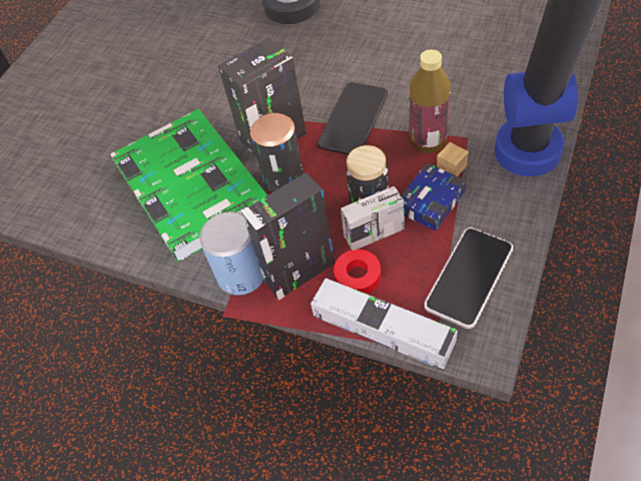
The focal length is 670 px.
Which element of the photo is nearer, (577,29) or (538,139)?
(577,29)

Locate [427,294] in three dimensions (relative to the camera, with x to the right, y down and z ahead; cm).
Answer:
(15.0, 7.5, 94.6)

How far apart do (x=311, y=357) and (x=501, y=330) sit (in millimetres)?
738

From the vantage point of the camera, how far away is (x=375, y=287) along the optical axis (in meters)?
0.96

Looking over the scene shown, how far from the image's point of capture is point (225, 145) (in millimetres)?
1110

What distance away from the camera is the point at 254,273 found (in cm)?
94.8

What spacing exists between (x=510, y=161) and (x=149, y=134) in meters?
0.60

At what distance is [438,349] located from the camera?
855mm

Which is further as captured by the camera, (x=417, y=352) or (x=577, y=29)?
(x=417, y=352)

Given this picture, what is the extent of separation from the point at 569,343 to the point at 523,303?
68.6cm

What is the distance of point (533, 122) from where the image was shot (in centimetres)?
96.2

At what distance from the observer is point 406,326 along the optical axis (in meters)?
0.88

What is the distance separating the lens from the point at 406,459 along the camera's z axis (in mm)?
1420

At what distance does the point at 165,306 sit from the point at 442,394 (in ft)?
2.35

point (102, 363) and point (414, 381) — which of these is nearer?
point (414, 381)

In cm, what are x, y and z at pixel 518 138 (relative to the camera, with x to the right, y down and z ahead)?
(30.0, -15.4, 101.8)

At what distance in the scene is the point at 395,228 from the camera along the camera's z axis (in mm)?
1001
